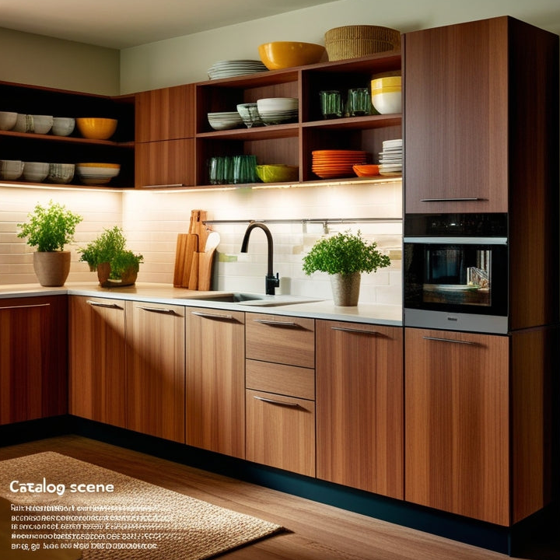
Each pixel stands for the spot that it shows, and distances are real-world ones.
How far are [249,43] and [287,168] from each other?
1.01m

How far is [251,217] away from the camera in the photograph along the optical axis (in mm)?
5132

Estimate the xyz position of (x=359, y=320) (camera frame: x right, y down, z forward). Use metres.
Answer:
(0.36, 0.18, 3.70)

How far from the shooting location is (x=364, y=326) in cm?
369

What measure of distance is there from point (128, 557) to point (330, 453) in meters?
1.05

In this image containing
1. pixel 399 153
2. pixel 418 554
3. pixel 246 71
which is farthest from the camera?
pixel 246 71

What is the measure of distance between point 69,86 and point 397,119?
2.67m

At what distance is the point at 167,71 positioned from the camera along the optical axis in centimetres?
563

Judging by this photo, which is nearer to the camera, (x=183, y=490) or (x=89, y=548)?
(x=89, y=548)

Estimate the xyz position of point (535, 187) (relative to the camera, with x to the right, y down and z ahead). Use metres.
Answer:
(1.08, -0.39, 3.49)

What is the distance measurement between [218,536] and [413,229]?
5.07 feet

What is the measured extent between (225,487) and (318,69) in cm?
224

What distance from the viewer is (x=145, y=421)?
15.4ft

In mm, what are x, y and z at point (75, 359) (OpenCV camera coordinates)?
(-1272, 495, 5119)

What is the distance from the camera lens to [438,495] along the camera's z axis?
11.5ft

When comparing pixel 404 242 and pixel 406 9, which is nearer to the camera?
pixel 404 242

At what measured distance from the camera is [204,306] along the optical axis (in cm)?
437

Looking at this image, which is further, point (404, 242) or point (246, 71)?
point (246, 71)

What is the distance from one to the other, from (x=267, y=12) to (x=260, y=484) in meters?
2.74

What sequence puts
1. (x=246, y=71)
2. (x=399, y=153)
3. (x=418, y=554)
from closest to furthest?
(x=418, y=554), (x=399, y=153), (x=246, y=71)

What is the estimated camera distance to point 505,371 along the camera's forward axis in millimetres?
3247

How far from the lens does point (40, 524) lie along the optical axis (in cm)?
212

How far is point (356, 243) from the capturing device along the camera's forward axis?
13.5 ft
